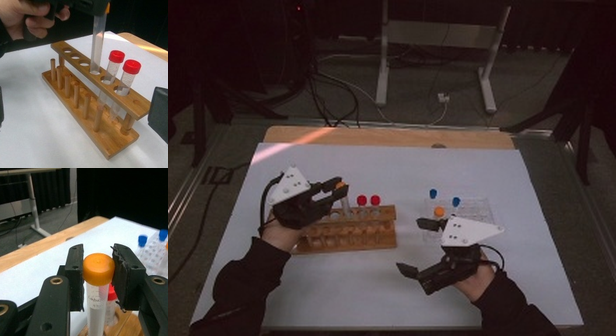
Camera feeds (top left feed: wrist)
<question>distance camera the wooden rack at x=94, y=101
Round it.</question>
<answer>31 centimeters</answer>
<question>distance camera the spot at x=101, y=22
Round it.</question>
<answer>22 centimeters</answer>
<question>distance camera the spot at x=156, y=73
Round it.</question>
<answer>43 centimeters</answer>
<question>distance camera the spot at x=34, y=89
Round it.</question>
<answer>35 centimeters</answer>
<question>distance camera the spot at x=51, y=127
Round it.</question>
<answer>27 centimeters</answer>
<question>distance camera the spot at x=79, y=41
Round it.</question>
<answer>56 centimeters</answer>
